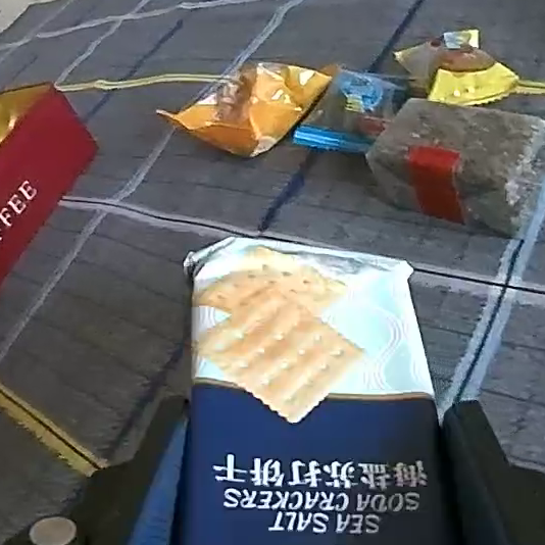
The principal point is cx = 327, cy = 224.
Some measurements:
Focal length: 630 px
From the gripper camera's point of view, where exactly is the small blue candy? Please answer with x, y, z in centimetres using the axes x right, y down, z forward. -> [1.7, -6.2, 25.9]
